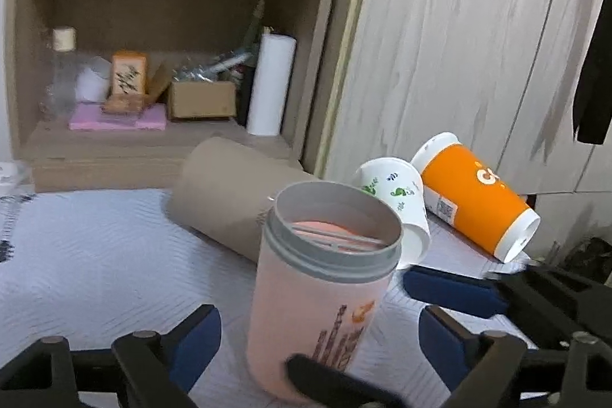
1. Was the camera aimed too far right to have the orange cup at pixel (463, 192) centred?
no
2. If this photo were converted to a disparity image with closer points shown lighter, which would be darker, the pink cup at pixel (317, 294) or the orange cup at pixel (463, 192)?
the orange cup
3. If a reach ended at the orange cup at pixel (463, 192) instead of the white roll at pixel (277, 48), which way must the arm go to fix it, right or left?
left
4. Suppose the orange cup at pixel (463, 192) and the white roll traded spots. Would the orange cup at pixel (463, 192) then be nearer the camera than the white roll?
no
